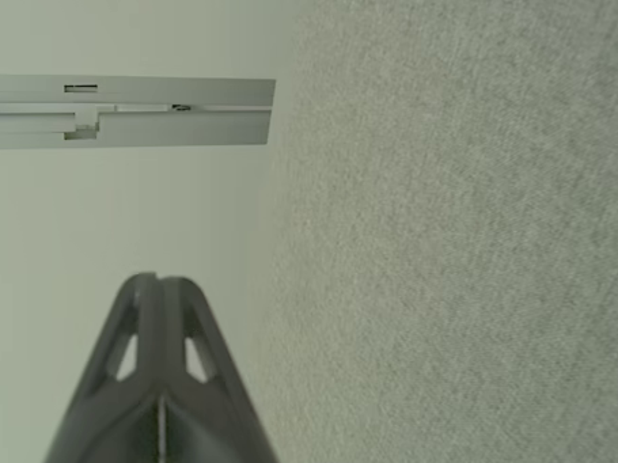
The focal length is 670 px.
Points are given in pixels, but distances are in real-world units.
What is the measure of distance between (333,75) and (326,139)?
29 mm

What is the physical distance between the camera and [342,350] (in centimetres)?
31.1

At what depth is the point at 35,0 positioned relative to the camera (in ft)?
1.650

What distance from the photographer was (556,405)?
0.620ft

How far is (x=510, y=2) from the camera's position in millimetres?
202

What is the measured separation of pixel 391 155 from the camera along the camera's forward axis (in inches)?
10.49

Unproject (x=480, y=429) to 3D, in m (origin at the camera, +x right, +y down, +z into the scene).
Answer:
(0.049, 0.060, 0.219)

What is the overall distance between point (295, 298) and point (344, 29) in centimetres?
14.3

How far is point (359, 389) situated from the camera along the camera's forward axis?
0.295 m

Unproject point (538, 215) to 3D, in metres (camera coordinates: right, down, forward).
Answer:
(0.057, -0.004, 0.193)

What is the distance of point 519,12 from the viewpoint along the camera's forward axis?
0.199 meters

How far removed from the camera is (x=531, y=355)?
198 millimetres

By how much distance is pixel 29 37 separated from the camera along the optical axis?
1.690 feet

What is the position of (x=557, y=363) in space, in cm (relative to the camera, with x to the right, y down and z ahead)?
(6.1, 3.3, 18.8)

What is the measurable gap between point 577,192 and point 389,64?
4.25 inches

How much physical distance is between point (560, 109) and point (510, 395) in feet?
0.259

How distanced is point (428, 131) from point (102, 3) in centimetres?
38.6
